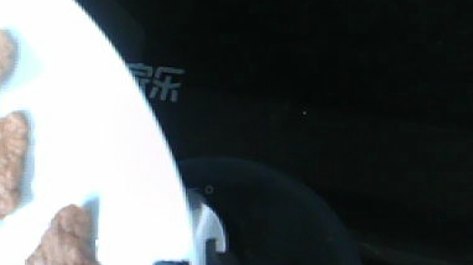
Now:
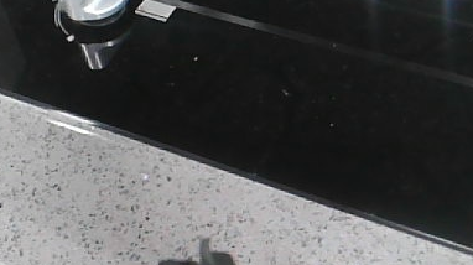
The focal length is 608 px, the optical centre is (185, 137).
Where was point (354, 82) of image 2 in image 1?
out of view
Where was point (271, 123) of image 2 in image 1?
out of view
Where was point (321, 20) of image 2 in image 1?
out of view
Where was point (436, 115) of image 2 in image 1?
out of view
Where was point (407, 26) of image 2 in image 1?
out of view
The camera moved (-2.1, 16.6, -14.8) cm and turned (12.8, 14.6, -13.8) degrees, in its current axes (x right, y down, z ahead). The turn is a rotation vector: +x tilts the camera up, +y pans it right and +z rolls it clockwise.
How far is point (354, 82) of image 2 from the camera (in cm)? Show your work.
Same point in image 1: out of view, so can't triangulate
Depth by eye ≈ 32.4 cm
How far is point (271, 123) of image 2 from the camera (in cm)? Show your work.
Same point in image 1: out of view, so can't triangulate
Depth by eye ≈ 31.5 cm
